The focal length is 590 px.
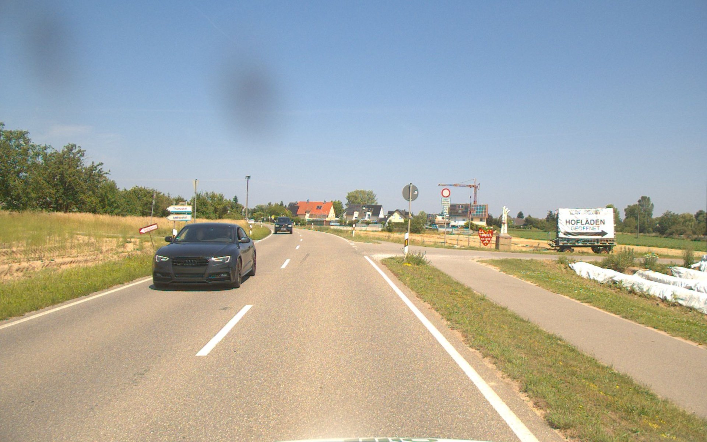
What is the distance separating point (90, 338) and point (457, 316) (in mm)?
5225

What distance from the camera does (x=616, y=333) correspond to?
32.5 ft

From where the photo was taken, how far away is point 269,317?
366 inches

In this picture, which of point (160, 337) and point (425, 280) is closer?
point (160, 337)

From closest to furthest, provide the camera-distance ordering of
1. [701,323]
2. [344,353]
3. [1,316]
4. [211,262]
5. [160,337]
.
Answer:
[344,353], [160,337], [1,316], [701,323], [211,262]

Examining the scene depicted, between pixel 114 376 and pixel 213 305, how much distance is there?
462 cm

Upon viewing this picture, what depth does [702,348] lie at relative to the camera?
29.8 ft

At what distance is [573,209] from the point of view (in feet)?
129

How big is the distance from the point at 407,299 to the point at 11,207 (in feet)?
164

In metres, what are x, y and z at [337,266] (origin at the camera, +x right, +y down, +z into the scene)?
(-0.70, 1.52, 19.19)

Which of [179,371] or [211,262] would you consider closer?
[179,371]

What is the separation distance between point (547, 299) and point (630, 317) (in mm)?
2303

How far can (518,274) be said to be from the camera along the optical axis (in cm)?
2065

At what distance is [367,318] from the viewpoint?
929 cm

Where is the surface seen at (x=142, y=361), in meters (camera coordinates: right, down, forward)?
(-2.31, 1.46, 6.32)

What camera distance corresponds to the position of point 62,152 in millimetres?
61468

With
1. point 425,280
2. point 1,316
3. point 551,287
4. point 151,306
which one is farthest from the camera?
point 551,287

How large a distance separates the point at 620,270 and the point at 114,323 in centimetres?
2162

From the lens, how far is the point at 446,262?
23.9 m

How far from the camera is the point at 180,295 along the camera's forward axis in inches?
463

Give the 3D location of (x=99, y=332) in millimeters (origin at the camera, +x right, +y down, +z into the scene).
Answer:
(-3439, 1455, 7880)

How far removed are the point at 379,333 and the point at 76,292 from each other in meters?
6.69

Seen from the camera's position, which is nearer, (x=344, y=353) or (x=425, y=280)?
(x=344, y=353)
